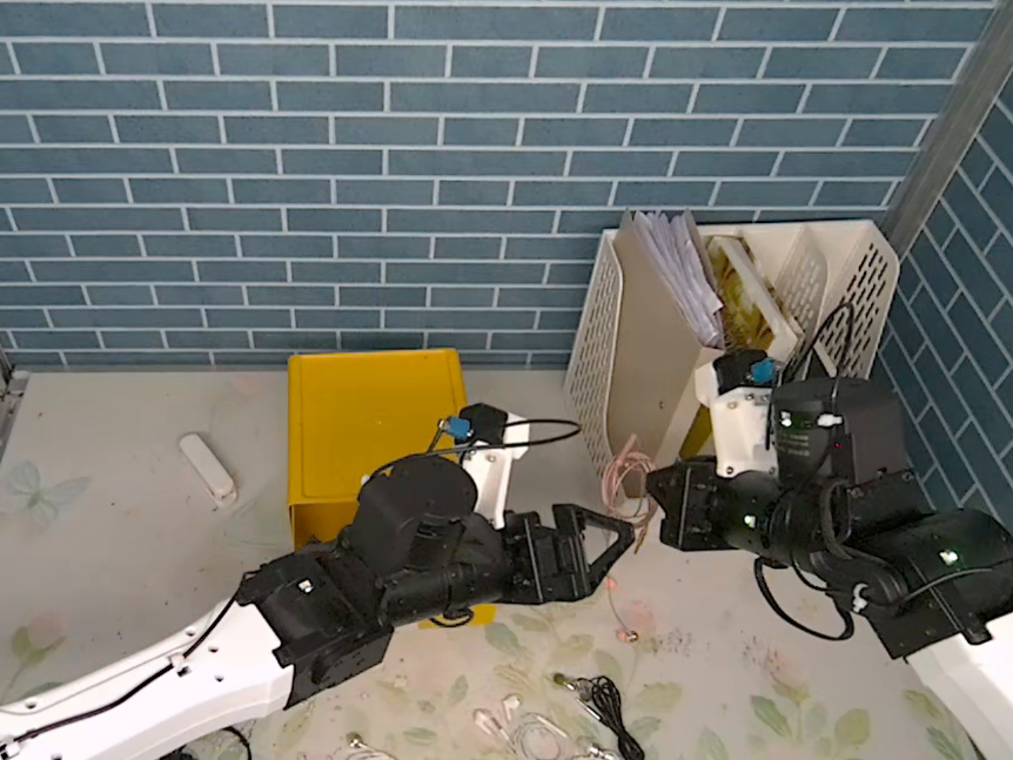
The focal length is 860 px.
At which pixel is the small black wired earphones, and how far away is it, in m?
(599, 693), 0.922 m
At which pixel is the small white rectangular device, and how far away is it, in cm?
(214, 473), 108.3 cm
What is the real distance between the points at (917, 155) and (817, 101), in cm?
15.9
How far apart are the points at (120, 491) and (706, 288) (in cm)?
72.8
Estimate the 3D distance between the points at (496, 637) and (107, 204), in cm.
69.9
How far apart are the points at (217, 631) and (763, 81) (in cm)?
84.8
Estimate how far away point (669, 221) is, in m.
0.987
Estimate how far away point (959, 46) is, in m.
0.924
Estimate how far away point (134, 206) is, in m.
1.066
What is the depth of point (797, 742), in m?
0.902
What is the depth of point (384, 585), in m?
0.532
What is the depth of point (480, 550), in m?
0.606
